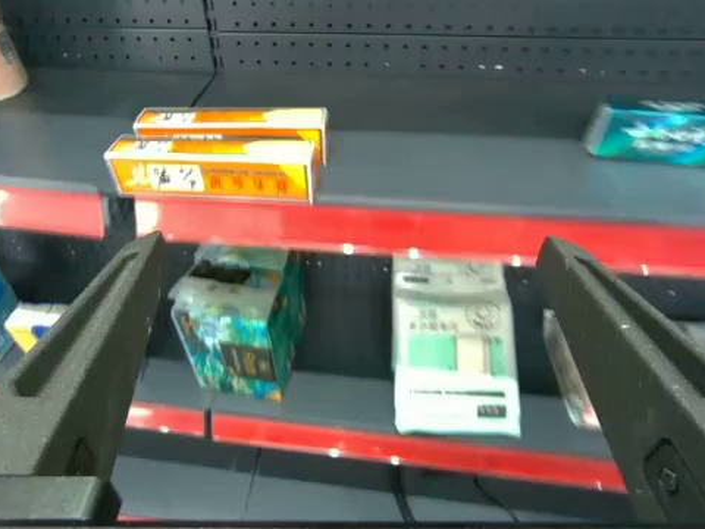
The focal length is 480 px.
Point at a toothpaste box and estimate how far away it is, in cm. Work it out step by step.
Position in the image: (256, 168)
Edges: (208, 196), (210, 141)
Apparent span = √((210 − 208)² + (196 − 141)²) = 55 px
True span ≈ 5.0 cm
Distance = focal length × true span / apparent span = 480 × 5.0 / 55 = 43.6 cm
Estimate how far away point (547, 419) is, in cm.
72.9
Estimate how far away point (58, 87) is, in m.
0.681
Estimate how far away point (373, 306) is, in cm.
88.9
